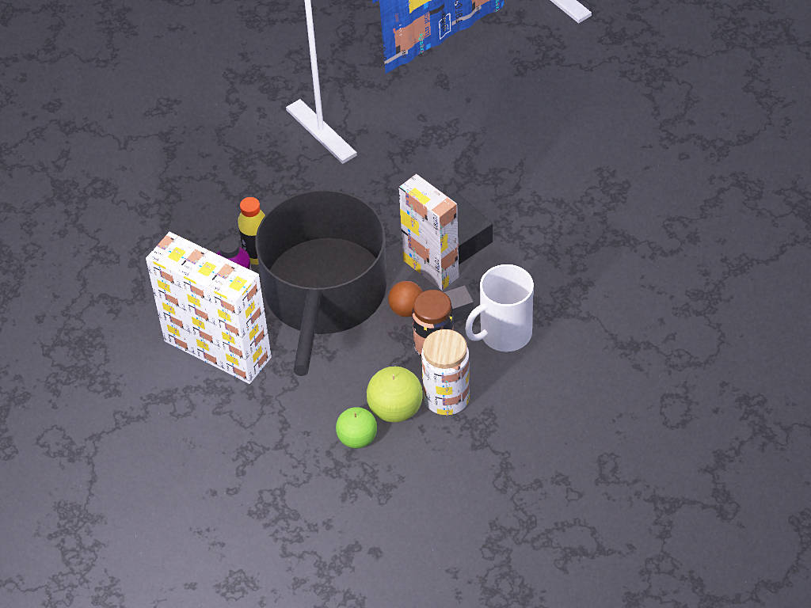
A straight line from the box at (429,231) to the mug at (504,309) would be 0.18 metres long.
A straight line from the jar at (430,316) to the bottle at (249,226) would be 0.34 metres long.
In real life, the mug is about 0.13 metres long.
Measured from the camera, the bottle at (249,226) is 3.04 metres away.
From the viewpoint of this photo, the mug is 2.90 metres away.
